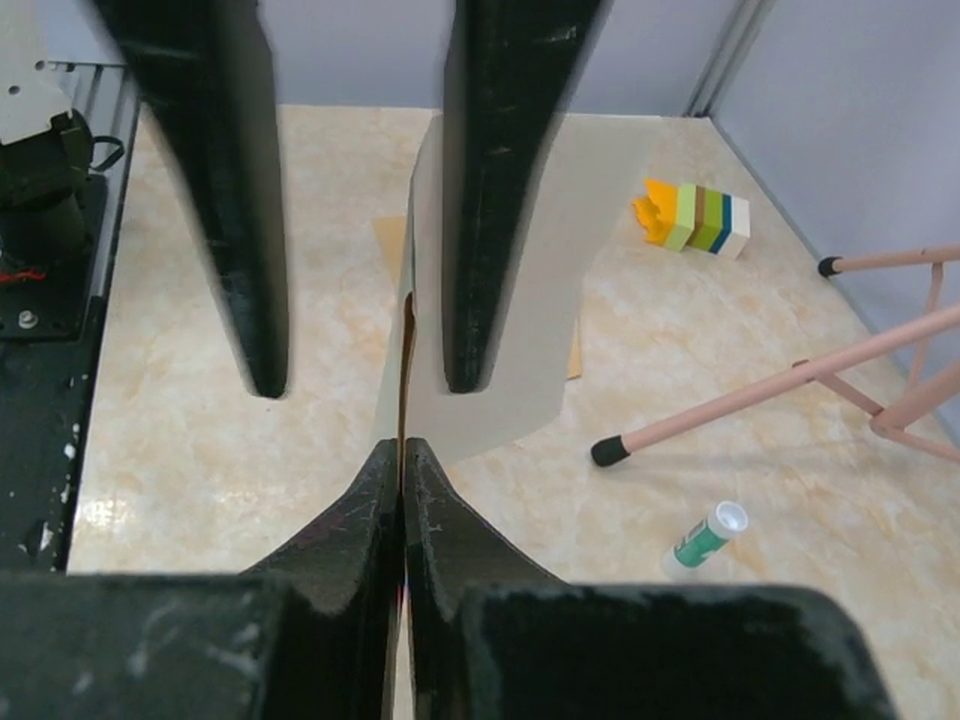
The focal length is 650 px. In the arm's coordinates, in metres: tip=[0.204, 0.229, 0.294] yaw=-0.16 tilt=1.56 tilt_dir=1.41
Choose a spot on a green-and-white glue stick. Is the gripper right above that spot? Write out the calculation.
Green-and-white glue stick: pixel (717, 528)
Spot straight below the gripper: (328, 715)
Offset right in the image ≈ 0.221 m
Offset up in the image ≈ 0.093 m
Image right, in the arm's axes = (cos(yaw), sin(yaw)) = (cos(-0.16), sin(-0.16)) = (0.987, -0.159)
Image up, in the arm's axes = (-sin(yaw), cos(yaw)) = (0.159, 0.987)
Move = offset right * image right + offset up * image up = 0.221 * (0.987, -0.159) + 0.093 * (0.159, 0.987) = (0.233, 0.057) m
Goal = tip + move = (0.204, 0.229) + (0.233, 0.057) = (0.437, 0.286) m
Distance to move = sqrt(0.233^2 + 0.057^2) = 0.240 m
Lined up (within 0.02 m)? 0.240 >= 0.02, so no
